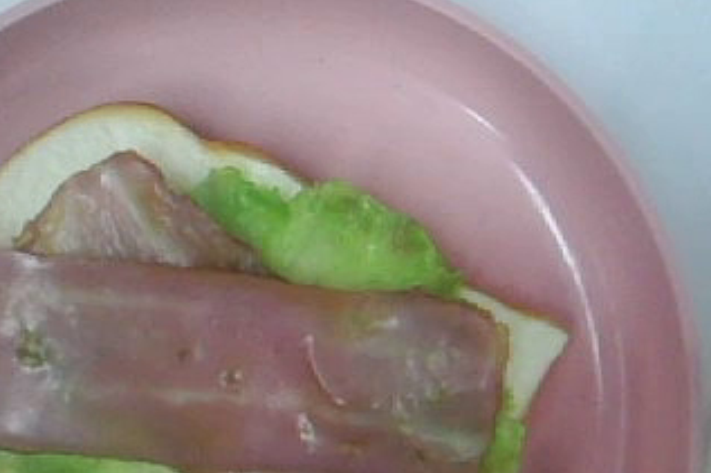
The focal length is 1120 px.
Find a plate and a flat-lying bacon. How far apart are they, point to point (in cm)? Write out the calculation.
Plate: at (344, 70), depth ≈ 27.1 cm
Flat-lying bacon: at (135, 362), depth ≈ 23.9 cm
Offset in the image plane ≈ 8.1 cm
Depth offset = 27.1 − 23.9 = 3.2 cm
Distance = √(offset in the image plane² + depth offset²) = √(8.1² + 3.2²) = 8.7 cm
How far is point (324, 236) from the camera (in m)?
0.252
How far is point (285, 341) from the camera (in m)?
0.244
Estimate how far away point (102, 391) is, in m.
0.239
